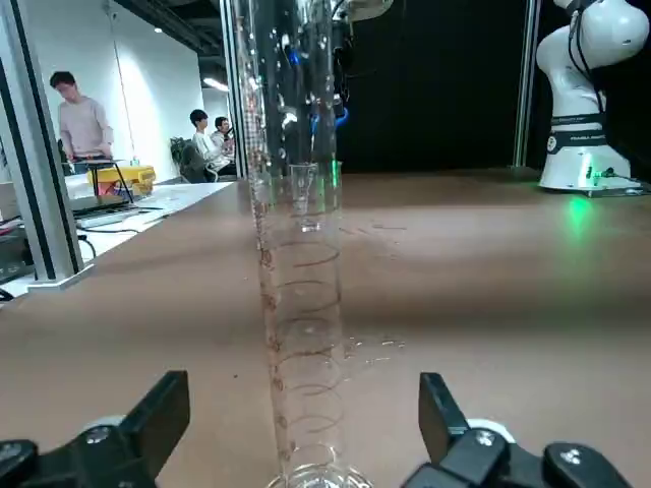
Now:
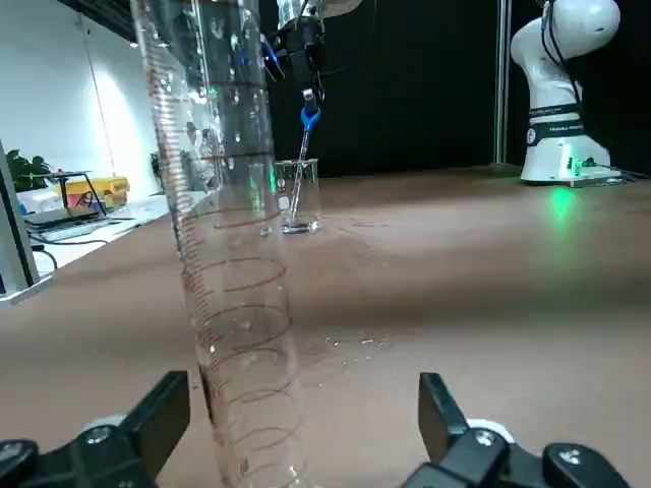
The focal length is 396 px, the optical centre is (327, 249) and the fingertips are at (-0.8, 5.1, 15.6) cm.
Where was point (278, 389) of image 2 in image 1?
[328, 386]
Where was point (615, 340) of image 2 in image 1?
[617, 353]
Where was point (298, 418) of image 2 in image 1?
[342, 409]
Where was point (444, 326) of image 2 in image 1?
[457, 331]
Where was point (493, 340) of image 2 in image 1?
[502, 345]
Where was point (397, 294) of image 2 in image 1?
[414, 298]
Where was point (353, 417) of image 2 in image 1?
[374, 410]
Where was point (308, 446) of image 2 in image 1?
[347, 434]
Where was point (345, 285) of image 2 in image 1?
[366, 287]
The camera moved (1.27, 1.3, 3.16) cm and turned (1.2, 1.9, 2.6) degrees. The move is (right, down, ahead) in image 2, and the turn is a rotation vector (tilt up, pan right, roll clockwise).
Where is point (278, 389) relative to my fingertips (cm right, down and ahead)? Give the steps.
In image 1: (328, 386)
Lens distortion: small
Without the rotation = (328, 386) rotated by (-1.2, -1.9, -2.6) degrees = (321, 395)
Shift in x = 321 - 278 = 43 px
Pixels from centre = 321 - 327 = -6 px
Depth = (focal length * move right - pixels from centre * move ahead) / shift = (396 * 1.27 - (-6) * 3.16) / 43 = (502.92 - (-18.96)) / 43 = 521.88 / 43 = 12.1 cm
Right of the camera = (x - centre x) * depth / focal length = (278 - 327) * 12.1 / 396 = -1.5 cm
Down from the camera = (y - centre y) * depth / focal length = (389 - 249) * 12.1 / 396 = 4.3 cm
Offset = (right, down, depth) - fingertips = (-1.5, 4.3, 12.1) - (-0.8, 5.1, 15.6) = (-0.7, -0.8, -3.5) cm
Between the fingers? maybe
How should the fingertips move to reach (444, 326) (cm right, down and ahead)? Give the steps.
In image 1: (457, 331)
Lens distortion: small
Without the rotation = (457, 331) rotated by (-1.2, -1.9, -2.6) degrees = (447, 333)
Shift in y = 333 - 326 = 7 px, too small to triangulate
Depth ≈ 31.4 cm
Right of the camera = (x - centre x) * depth / focal length = (444 - 327) * 31.4 / 396 = 9.3 cm
Down from the camera = (y - centre y) * depth / focal length = (326 - 249) * 31.4 / 396 = 6.1 cm
Offset = (right, down, depth) - fingertips = (9.3, 6.1, 31.4) - (-0.8, 5.1, 15.6) = (10.1, 1.0, 15.8) cm
Between the fingers? no
